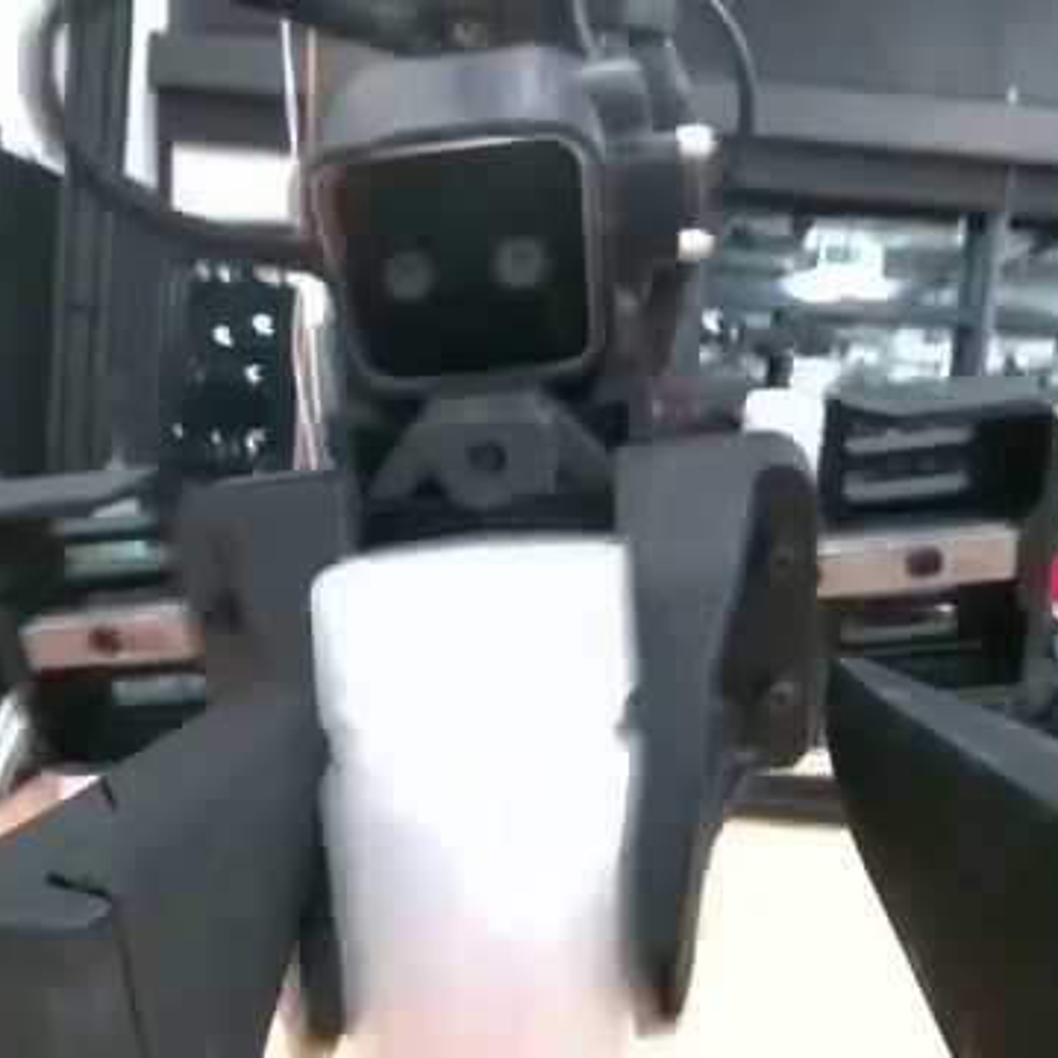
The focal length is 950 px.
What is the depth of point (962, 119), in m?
3.40
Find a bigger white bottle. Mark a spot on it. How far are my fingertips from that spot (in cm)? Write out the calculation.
Where the fingertips would meet: pixel (599, 691), depth ≈ 10.9 cm
Bigger white bottle: pixel (477, 665), depth ≈ 9.5 cm
Ahead = object depth - fingertip depth = 9.5 - 10.9 = -1.4 cm
Right of the fingertips ≈ -1.3 cm
Down from the fingertips ≈ -0.5 cm
Straight-line distance = sqrt(ahead^2 + right^2 + down^2) = sqrt((-1.4)^2 + (-1.3)^2 + (-0.5)^2) = 2.0 cm
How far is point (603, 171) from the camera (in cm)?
15.5
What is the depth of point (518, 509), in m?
0.17
